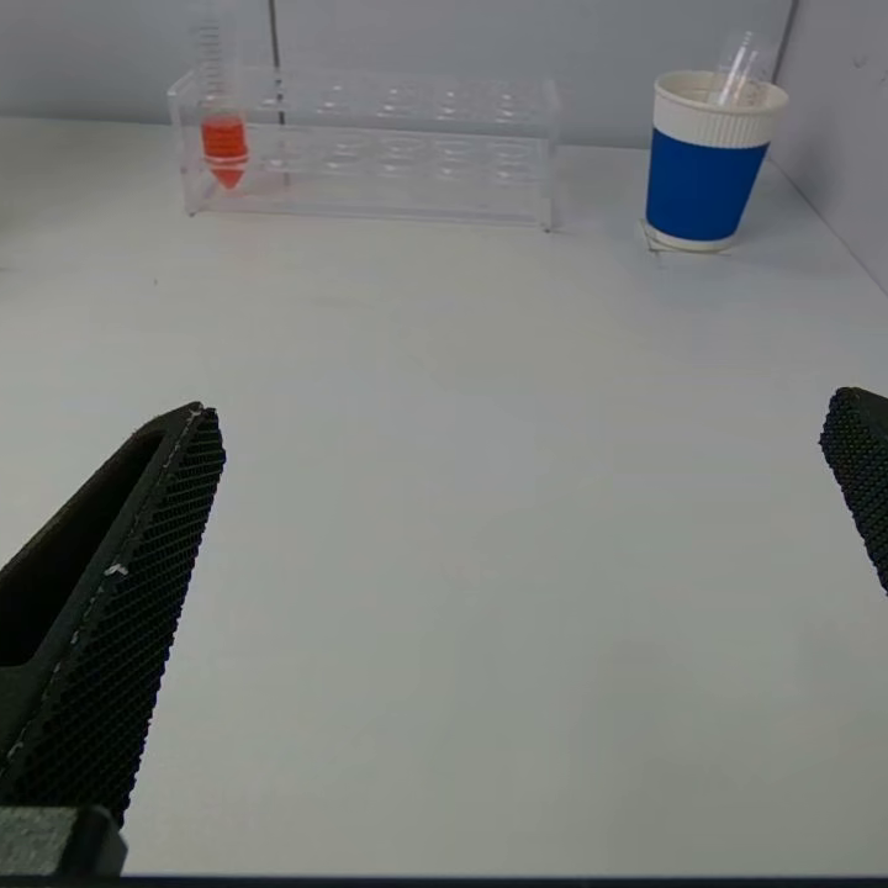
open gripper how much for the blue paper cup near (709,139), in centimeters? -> 6.3 centimeters
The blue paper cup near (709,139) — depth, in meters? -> 0.453 meters
